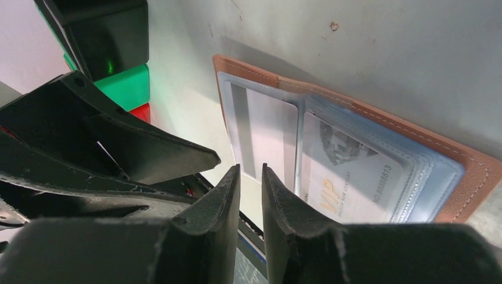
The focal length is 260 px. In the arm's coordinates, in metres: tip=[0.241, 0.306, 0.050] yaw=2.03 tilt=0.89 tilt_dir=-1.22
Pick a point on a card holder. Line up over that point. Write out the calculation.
Card holder: pixel (466, 171)
Going straight down, the gripper lands at: (284, 148)
Gap right in the image ≈ 0.077 m
Gap up in the image ≈ 0.046 m, ignoring height (the point only appears below the landing spot because of the viewpoint)
Image right, in the arm's axes = (cos(yaw), sin(yaw)) = (cos(2.03), sin(2.03)) = (-0.443, 0.896)
Image up, in the arm's axes = (-sin(yaw), cos(yaw)) = (-0.896, -0.443)
Move = gap right · image right + gap up · image up = 0.077 · (-0.443, 0.896) + 0.046 · (-0.896, -0.443) = (-0.075, 0.049) m
Goal = tip + move = (0.241, 0.306) + (-0.075, 0.049) = (0.166, 0.355) m
Distance to move = √((-0.075)² + 0.049²) = 0.090 m
Already lined up (within 0.02 m)? 0.090 ≥ 0.02, so no
